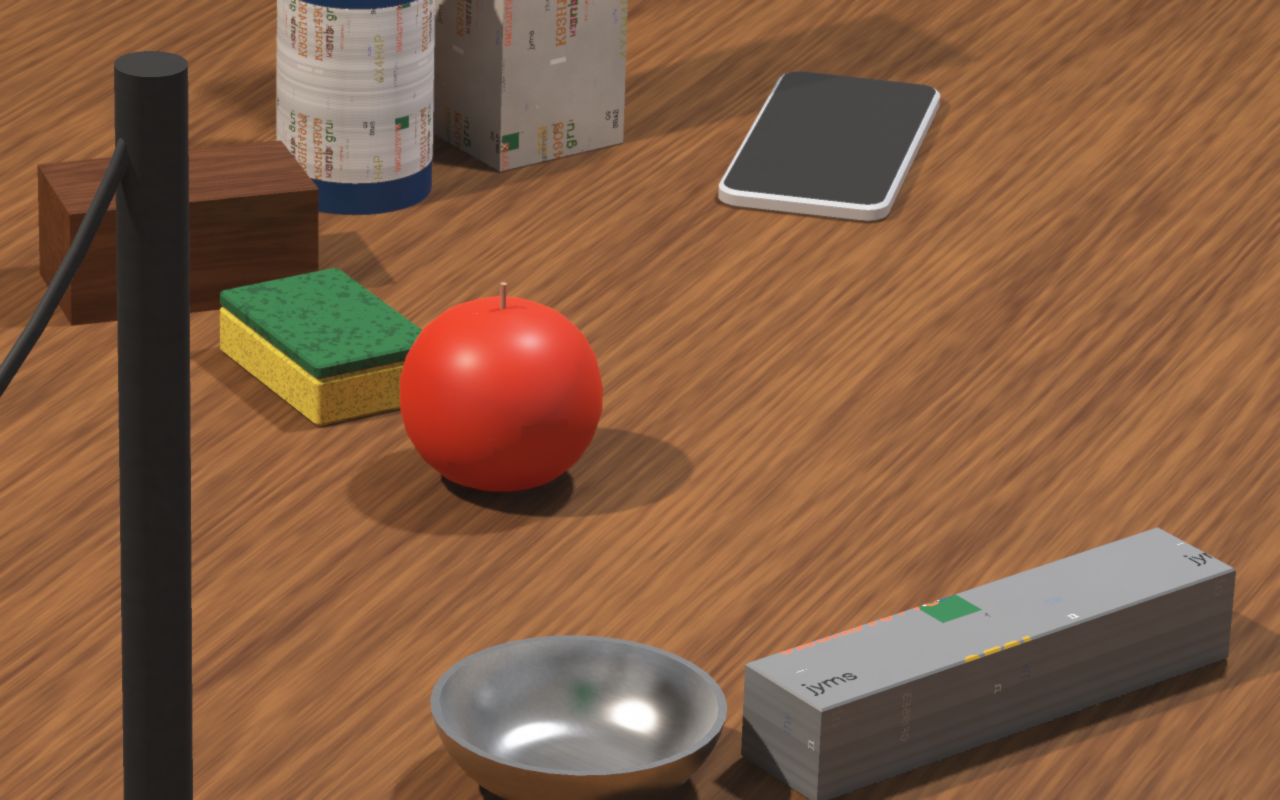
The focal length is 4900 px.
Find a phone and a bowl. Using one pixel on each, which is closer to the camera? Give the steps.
Phone: pixel (830, 147), depth ≈ 220.0 cm
Bowl: pixel (578, 718), depth ≈ 170.3 cm
Depths: 170.3 < 220.0
Closer to the camera: bowl
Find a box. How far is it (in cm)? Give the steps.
Pixel: (985, 663)
Edge pixels: (964, 591), (1012, 734)
Apparent size = √((1012 - 964)² + (734 - 591)²) = 151 px
Actual size ≈ 5.5 cm
Distance from the camera = focal length · actual size / apparent size = 4900 · 5.5 / 151 = 178.5 cm
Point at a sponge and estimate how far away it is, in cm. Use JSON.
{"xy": [319, 343], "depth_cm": 193.9}
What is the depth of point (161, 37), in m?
2.32
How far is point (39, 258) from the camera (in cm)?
205.9
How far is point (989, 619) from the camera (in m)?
1.72
